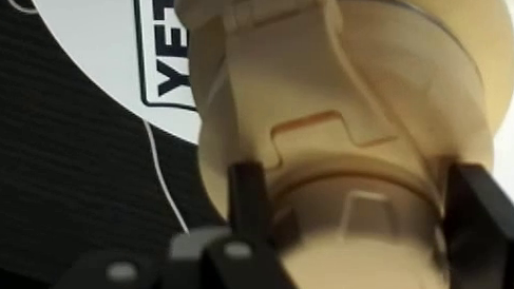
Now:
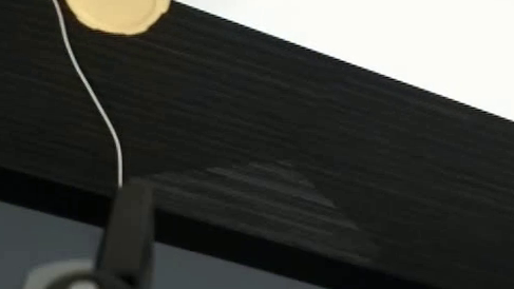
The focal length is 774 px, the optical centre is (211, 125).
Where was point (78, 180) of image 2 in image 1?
out of view
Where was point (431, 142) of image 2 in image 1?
out of view
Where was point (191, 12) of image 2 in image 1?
hidden
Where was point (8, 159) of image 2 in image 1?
hidden
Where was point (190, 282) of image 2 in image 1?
out of view
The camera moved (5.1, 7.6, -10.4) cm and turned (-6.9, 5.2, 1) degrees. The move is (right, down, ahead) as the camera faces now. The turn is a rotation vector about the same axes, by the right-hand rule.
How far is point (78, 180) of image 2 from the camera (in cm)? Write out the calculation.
Same point in image 1: out of view, so can't triangulate
Depth ≈ 184.8 cm
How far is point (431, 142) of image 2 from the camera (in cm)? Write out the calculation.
Same point in image 1: out of view, so can't triangulate
Depth ≈ 167.8 cm
